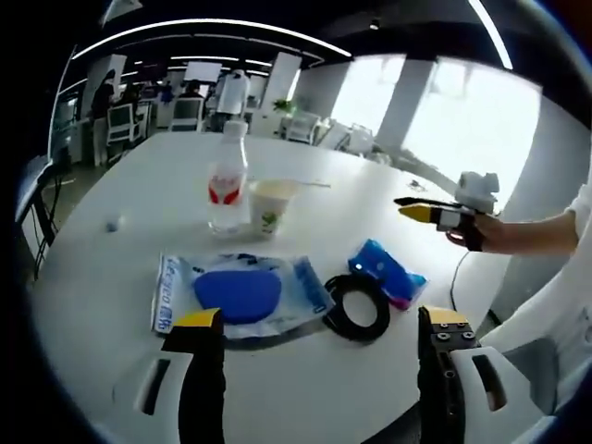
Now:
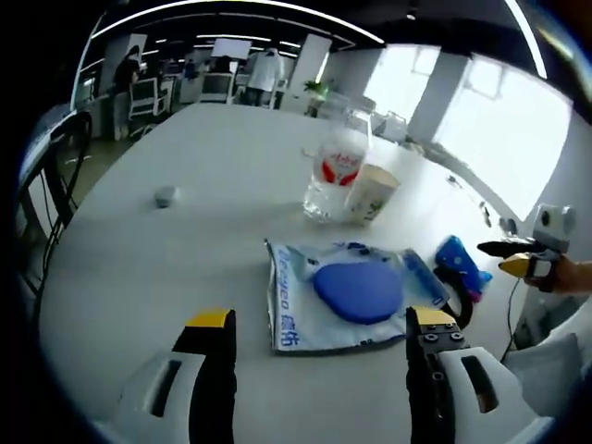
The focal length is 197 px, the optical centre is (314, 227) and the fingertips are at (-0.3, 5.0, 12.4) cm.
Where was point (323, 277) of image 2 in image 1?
[200, 283]
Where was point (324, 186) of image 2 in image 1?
[212, 206]
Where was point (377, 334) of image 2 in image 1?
[236, 333]
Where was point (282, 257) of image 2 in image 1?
[172, 266]
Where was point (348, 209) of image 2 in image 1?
[250, 223]
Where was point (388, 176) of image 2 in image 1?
[290, 189]
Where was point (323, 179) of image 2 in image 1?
[210, 200]
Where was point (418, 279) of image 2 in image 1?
[304, 287]
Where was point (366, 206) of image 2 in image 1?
[260, 220]
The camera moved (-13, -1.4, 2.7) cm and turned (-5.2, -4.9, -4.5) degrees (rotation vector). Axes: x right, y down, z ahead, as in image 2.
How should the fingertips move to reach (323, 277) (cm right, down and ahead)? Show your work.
Same point in image 1: (200, 283)
Lens distortion: too large to triangulate
Depth by eye: about 19.1 cm
Right of the camera: about 0.8 cm
Down from the camera: about 5.0 cm
Offset = (right, down, depth) - fingertips = (0.8, 5.0, 19.1) - (-0.3, 5.0, 12.4) = (1.1, 0.0, 6.7) cm
Between the fingers? no
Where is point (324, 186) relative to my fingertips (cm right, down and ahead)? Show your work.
Same point in image 1: (212, 206)
Lens distortion: too large to triangulate
Depth by eye: about 23.6 cm
Right of the camera = (x - centre x) * depth / focal length = (324 - 314) * 23.6 / 197 = 1.2 cm
Down from the camera = (y - centre y) * depth / focal length = (186 - 227) * 23.6 / 197 = -4.9 cm
Offset = (right, down, depth) - fingertips = (1.2, -4.9, 23.6) - (-0.3, 5.0, 12.4) = (1.5, -9.9, 11.2) cm
Between the fingers? no
